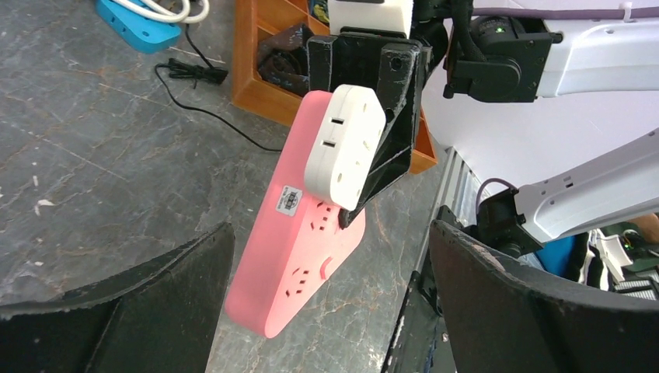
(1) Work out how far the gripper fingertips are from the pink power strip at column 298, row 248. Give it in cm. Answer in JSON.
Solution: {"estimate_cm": 4.9}
